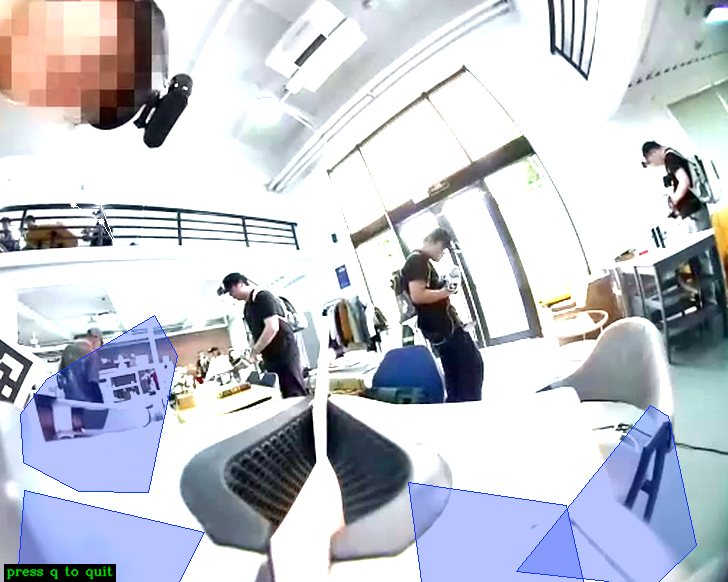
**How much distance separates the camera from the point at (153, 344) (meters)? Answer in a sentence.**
The depth is 2.03 metres.

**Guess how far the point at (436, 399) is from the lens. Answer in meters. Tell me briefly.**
Around 1.10 metres.

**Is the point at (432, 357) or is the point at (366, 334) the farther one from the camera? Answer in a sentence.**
The point at (366, 334) is further.

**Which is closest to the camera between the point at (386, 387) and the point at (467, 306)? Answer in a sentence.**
The point at (386, 387) is nearer.

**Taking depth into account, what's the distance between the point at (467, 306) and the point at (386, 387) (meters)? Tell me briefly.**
About 2.64 metres, straight-line.

